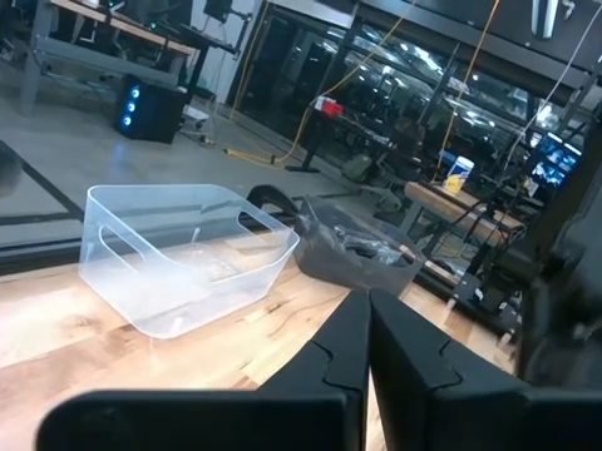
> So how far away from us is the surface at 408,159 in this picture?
The surface at 408,159 sits about 402 cm away.
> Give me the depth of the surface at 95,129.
The camera is 344 cm from the surface at 95,129.
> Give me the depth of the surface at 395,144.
Its depth is about 408 cm.
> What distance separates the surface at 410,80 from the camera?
That's 394 cm.
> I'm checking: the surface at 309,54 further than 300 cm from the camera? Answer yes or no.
yes
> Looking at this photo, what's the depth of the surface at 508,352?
It's 63 cm away.
